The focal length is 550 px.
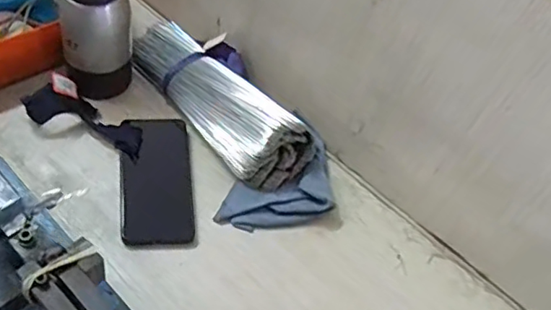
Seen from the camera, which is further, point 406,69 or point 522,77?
point 406,69

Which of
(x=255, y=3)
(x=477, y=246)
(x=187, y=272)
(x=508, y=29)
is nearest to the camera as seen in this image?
(x=508, y=29)

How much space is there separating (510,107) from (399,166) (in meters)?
0.13

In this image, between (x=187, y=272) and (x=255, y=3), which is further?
(x=255, y=3)

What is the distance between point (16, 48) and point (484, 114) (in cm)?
49.1

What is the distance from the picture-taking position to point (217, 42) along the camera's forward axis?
67.4 centimetres

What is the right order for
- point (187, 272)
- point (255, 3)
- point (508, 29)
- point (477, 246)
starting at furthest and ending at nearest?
point (255, 3) > point (477, 246) > point (187, 272) > point (508, 29)

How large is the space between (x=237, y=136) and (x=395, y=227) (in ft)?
0.65

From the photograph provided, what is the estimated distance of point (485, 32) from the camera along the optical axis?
0.50 m

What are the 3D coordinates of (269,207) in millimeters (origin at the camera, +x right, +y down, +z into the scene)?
(-9, 57, 598)

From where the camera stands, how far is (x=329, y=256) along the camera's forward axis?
587 mm

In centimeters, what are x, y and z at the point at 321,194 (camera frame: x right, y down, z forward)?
(4.6, 4.3, 60.8)

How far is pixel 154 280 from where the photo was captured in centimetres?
52.6

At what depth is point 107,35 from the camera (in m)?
0.61

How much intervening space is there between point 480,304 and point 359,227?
13.9 centimetres

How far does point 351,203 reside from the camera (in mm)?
634

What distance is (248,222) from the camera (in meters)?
0.59

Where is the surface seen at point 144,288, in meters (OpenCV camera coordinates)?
(-0.128, 0.130, 0.517)

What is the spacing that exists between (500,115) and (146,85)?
388 millimetres

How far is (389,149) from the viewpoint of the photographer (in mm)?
611

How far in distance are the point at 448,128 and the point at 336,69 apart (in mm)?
132

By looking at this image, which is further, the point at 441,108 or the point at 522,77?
the point at 441,108

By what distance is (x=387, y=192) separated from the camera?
645mm
